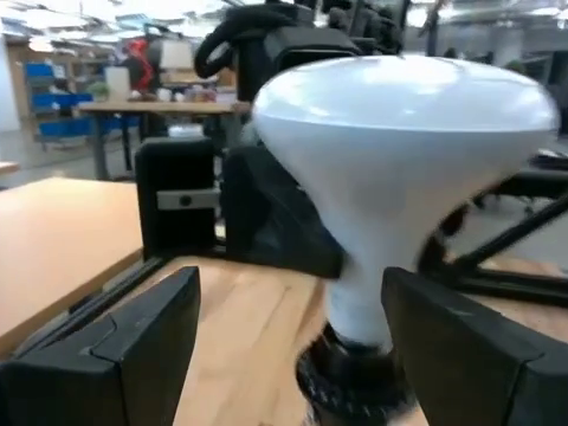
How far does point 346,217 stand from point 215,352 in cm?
42.3

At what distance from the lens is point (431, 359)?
8.3cm

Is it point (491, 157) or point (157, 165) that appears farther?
point (157, 165)

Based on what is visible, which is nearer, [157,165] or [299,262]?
[299,262]

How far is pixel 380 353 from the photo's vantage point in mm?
161

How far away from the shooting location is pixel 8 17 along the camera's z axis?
4.386 m

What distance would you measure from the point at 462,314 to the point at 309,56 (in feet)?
0.542

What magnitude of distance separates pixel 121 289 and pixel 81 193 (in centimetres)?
72.3

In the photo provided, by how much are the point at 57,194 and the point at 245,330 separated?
95.5cm

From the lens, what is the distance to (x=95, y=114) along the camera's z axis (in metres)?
2.848

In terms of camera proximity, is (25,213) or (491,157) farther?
(25,213)

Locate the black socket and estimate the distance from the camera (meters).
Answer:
(349, 378), 0.164 meters

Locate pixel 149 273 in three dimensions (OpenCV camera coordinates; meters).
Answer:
(-0.249, 0.113, 0.692)

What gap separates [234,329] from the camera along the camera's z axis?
0.544 metres

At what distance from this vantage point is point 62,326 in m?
0.512

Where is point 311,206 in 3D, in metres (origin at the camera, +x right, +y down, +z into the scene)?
(0.011, -0.003, 0.156)

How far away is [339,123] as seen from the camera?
108 millimetres

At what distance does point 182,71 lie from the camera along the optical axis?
2.834 metres
